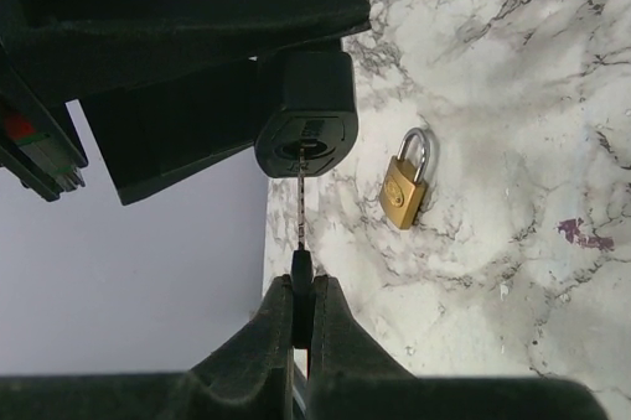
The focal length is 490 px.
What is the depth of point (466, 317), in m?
0.247
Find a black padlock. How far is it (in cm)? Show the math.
Position in the image: (308, 92)
Edge pixels: (259, 114), (356, 114)
Span in the image = 356 - 259 = 97 px
Real span ≈ 2.5 cm
Depth = focal length × real span / span in the image = 490 × 2.5 / 97 = 12.6 cm
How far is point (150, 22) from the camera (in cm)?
9.4
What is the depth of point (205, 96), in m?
0.170
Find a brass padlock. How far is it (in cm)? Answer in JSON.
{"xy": [404, 187], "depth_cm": 28.8}
